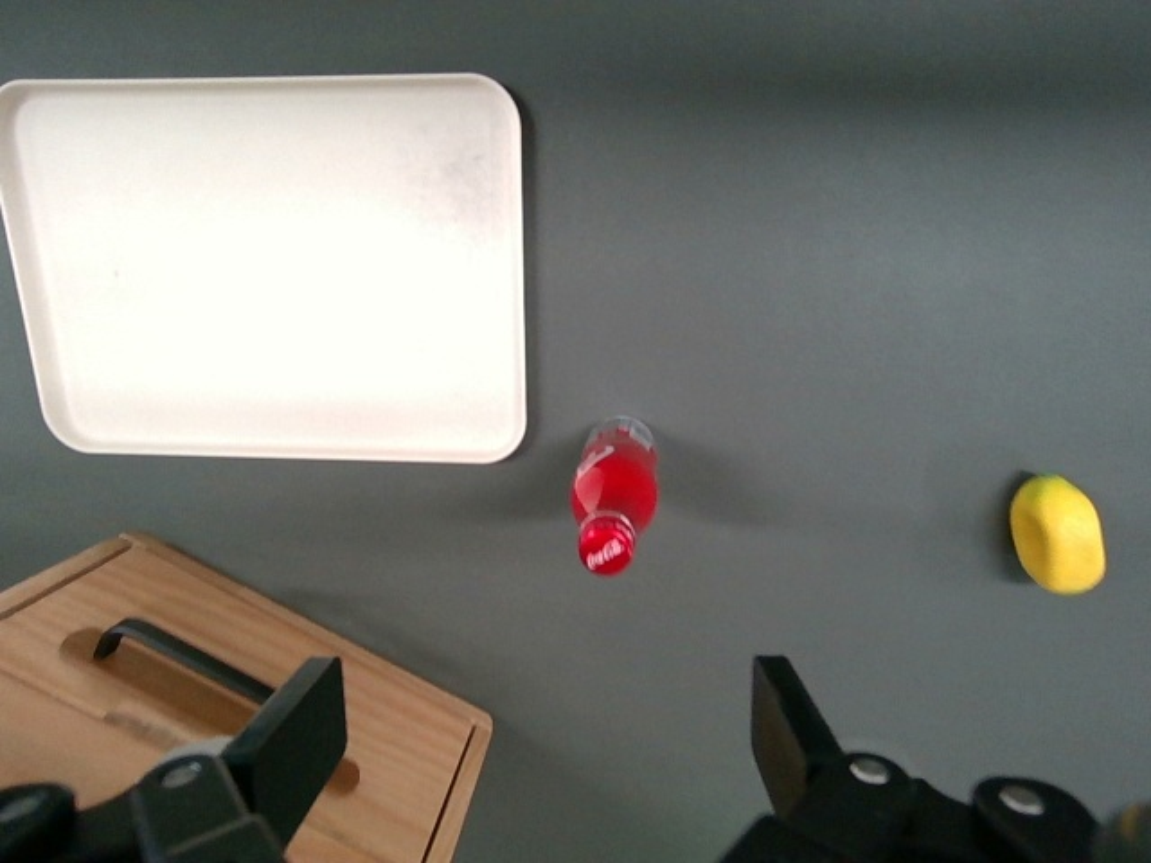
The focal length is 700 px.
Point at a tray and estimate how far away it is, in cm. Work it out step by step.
Location: (265, 265)
Edge pixels: (16, 275), (521, 267)
Span in pixels = sqrt((521 - 16)^2 + (275 - 267)^2) = 505 px
Real span ≈ 38.7 cm
Depth = focal length * real span / span in pixels = 700 * 38.7 / 505 = 53.6 cm
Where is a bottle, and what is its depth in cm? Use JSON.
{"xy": [614, 489], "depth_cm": 38.9}
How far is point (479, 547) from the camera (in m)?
0.55
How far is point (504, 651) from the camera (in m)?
0.57
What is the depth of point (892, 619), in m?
0.54
